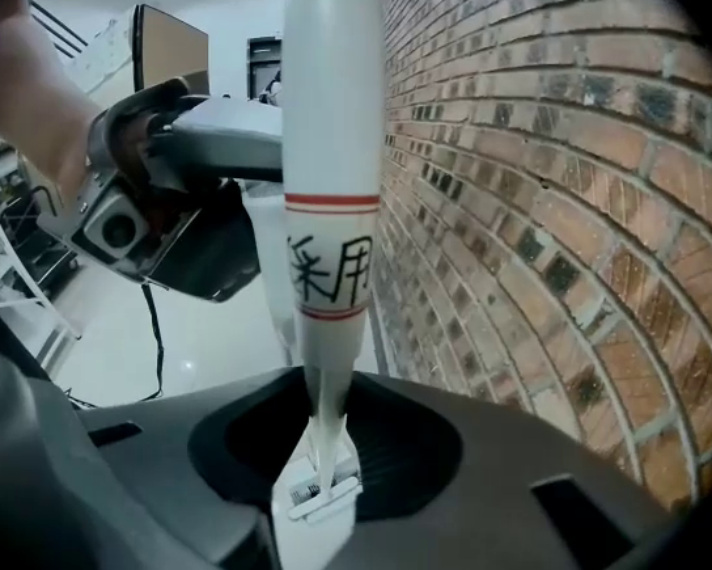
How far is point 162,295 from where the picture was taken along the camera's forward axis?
2.823 feet

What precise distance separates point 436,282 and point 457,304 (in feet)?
0.33

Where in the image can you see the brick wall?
(555, 229)

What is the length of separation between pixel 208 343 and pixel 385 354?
2.641 ft

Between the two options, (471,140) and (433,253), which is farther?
(433,253)

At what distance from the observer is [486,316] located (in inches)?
13.60

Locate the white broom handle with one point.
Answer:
(331, 202)

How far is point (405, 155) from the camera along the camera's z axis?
0.68 meters

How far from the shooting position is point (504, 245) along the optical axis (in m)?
0.30

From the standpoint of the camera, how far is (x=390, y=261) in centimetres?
84.7

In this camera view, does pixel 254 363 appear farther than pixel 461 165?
Yes

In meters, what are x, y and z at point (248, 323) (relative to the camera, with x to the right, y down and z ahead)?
(-0.533, 0.197, 0.884)

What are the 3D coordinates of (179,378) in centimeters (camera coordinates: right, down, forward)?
(-73.7, 41.9, 60.6)

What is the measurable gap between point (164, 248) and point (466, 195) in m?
0.50

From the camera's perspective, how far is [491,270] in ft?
1.10

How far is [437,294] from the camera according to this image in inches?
20.00

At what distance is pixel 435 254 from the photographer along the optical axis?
0.52m

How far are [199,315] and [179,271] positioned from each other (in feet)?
3.46

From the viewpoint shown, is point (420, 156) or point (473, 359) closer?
point (473, 359)
